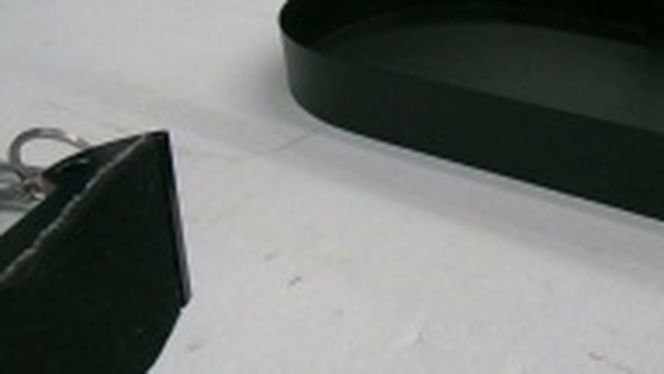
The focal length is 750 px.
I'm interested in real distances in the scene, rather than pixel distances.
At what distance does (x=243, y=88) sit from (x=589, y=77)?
151 mm

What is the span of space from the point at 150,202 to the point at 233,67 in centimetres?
27.8

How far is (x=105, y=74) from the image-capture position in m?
0.368

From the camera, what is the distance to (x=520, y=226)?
0.225m

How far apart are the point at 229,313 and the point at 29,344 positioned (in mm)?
141

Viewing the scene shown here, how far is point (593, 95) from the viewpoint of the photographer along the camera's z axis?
0.967 ft

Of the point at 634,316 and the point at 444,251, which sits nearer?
the point at 634,316

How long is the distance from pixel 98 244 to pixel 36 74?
1.057 feet

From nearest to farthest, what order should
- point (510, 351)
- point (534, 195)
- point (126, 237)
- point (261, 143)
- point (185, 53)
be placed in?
point (126, 237), point (510, 351), point (534, 195), point (261, 143), point (185, 53)

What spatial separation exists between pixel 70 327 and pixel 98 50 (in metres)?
0.345

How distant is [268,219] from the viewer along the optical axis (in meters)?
0.245

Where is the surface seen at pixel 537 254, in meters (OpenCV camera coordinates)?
(0.059, 0.019, 0.212)

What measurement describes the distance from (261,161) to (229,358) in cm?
10.0

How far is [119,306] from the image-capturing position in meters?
0.083

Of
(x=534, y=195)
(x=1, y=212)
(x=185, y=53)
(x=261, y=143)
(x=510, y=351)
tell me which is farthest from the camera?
(x=185, y=53)

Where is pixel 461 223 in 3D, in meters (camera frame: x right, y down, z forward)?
(0.040, 0.011, 0.230)

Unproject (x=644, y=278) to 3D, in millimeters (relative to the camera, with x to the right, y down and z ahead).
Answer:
(85, 25, 197)

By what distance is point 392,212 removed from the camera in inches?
9.45

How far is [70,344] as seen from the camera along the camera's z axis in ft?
0.246

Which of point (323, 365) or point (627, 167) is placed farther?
point (627, 167)

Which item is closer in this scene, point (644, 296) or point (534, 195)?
point (644, 296)

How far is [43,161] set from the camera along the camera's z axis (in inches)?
11.73

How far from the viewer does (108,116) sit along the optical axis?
1.072 feet
